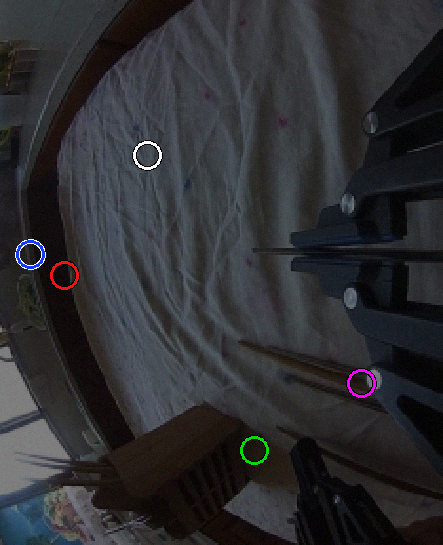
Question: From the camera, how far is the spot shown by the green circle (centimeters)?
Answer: 24.6

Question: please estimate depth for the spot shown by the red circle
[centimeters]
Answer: 103.4

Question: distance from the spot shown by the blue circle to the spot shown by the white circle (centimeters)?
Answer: 101.4

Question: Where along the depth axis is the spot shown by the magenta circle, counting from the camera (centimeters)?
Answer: 14.4

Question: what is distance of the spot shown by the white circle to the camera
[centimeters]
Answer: 22.9

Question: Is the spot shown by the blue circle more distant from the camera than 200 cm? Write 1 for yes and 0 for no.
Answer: 0

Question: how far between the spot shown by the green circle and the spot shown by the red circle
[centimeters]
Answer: 109.4

